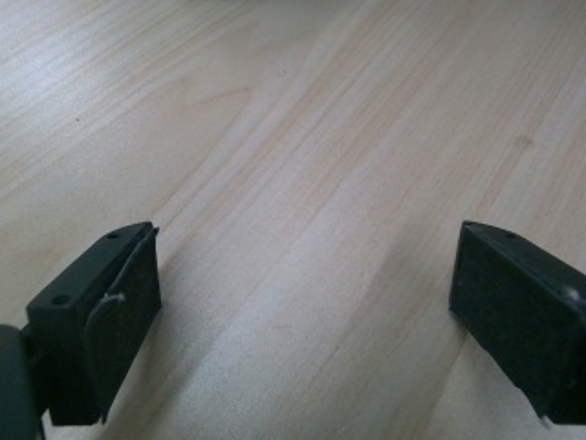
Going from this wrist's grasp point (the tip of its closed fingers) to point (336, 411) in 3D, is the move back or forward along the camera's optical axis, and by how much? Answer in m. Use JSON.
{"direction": "back", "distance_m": 0.018}

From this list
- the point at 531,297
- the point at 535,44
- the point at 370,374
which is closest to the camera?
the point at 531,297

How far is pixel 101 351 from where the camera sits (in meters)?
0.065

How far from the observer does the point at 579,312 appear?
0.063 metres

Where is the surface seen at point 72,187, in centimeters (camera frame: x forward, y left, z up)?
(12.0, 6.9, 1.0)

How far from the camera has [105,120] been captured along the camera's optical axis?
5.26 inches

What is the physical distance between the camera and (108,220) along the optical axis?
0.379ft

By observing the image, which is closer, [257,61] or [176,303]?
[176,303]

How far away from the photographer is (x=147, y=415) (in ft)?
0.303

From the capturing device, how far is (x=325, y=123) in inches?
5.47

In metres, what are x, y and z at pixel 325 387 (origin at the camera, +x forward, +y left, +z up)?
(0.098, -0.008, -0.041)

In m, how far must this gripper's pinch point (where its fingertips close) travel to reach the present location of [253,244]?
0.014

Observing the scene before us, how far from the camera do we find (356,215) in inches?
4.82

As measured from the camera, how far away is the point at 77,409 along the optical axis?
0.062 m

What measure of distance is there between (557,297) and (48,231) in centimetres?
12.4

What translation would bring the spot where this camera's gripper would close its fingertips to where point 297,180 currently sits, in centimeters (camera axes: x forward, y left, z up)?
(1.3, 0.1, 2.0)

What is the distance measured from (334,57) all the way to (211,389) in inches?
4.93

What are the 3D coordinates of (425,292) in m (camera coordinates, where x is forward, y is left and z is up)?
(0.112, -0.036, -0.020)

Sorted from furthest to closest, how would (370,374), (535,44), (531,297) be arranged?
(535,44) → (370,374) → (531,297)

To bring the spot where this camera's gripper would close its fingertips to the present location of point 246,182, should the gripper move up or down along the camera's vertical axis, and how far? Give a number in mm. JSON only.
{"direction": "up", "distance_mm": 19}

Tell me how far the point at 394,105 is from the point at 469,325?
3.23 inches

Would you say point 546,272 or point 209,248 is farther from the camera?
point 209,248

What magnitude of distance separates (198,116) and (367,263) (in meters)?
0.076

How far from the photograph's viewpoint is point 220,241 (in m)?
0.115

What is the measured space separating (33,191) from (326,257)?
0.092m

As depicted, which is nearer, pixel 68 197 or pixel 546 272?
pixel 546 272
